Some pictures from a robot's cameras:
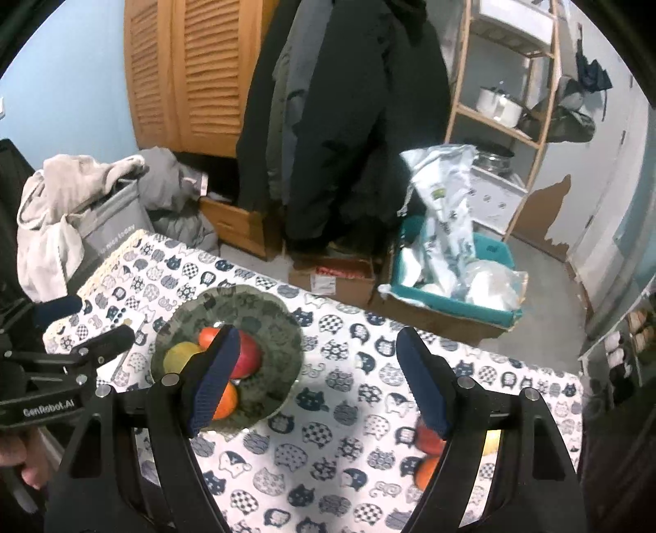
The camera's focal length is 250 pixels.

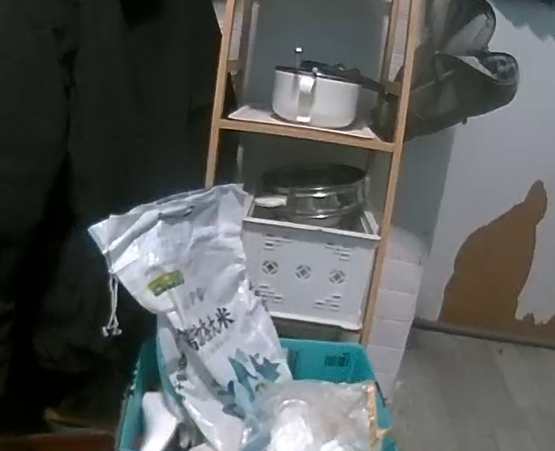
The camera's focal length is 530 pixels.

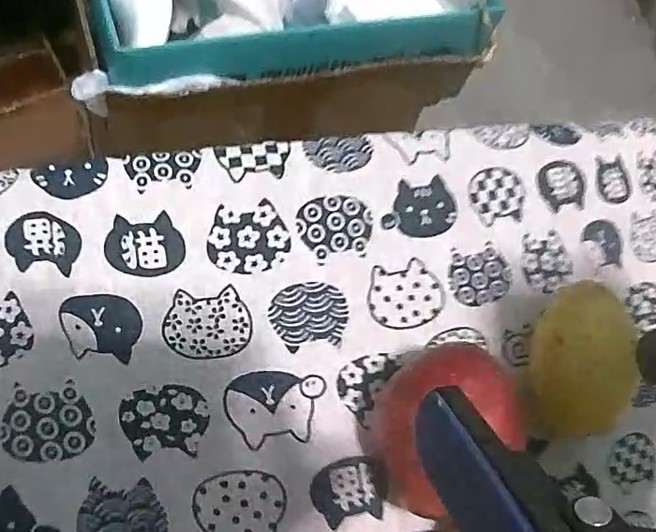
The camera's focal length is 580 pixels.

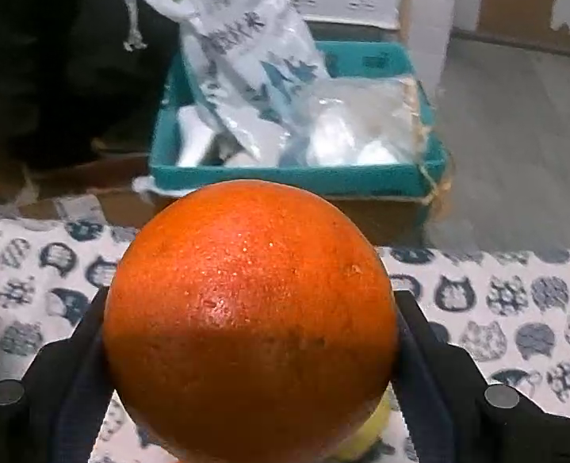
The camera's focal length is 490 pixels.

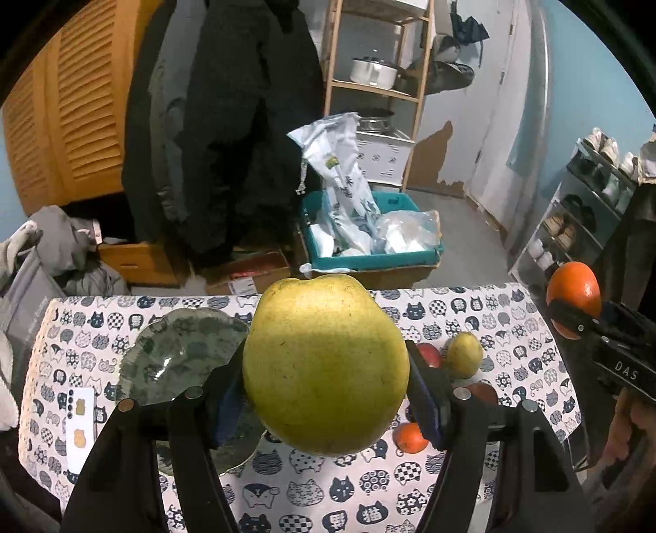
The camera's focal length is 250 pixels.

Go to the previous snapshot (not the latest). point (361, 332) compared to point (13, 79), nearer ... Point (361, 332).
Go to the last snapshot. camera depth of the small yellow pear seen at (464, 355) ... 34.1 cm.
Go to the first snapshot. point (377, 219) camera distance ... 63.1 cm.
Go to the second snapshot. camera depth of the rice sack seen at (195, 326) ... 64.8 cm.
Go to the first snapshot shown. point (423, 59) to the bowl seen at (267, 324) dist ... 73.8 cm.
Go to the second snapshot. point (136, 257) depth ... 61.5 cm.
